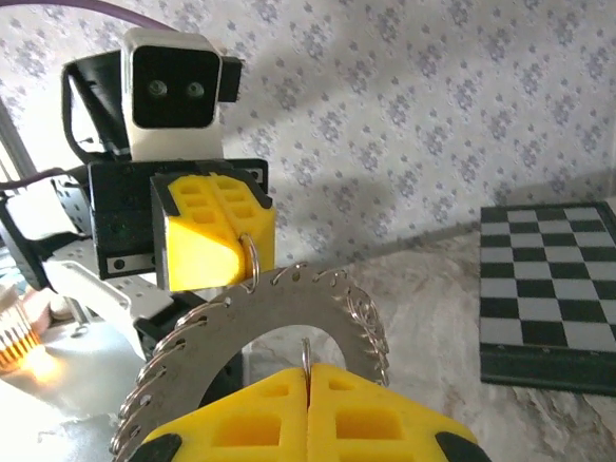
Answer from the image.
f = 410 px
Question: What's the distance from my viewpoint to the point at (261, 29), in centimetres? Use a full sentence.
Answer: The point at (261, 29) appears at a camera distance of 61 centimetres.

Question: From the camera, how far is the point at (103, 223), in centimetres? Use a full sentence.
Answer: The z-distance from the camera to the point at (103, 223) is 21 centimetres.

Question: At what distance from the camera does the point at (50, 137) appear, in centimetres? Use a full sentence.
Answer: The distance between the lens and the point at (50, 137) is 63 centimetres.

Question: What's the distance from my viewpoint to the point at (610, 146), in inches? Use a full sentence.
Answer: The point at (610, 146) is at a depth of 30 inches.

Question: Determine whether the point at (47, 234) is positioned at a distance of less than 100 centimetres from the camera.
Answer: Yes

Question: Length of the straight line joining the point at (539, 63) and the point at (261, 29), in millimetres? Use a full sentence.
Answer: The estimated distance from the point at (261, 29) to the point at (539, 63) is 459 millimetres.

